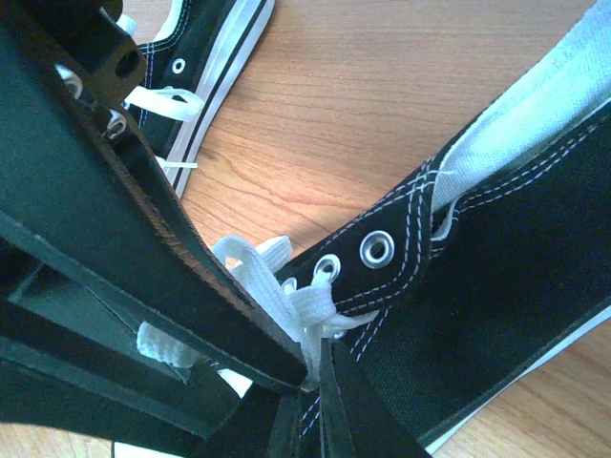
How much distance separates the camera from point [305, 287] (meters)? 0.102
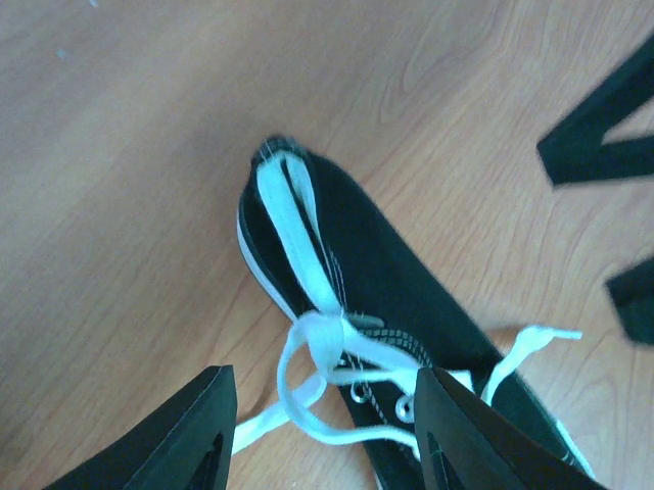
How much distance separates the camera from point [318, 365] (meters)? 0.112
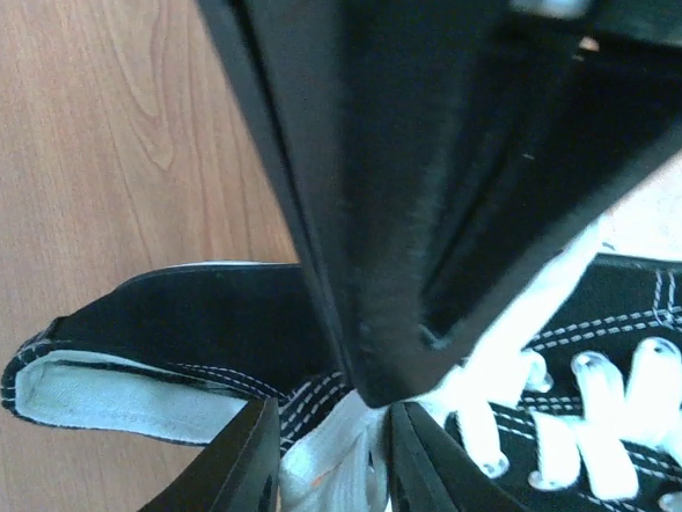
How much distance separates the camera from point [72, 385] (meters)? 0.123
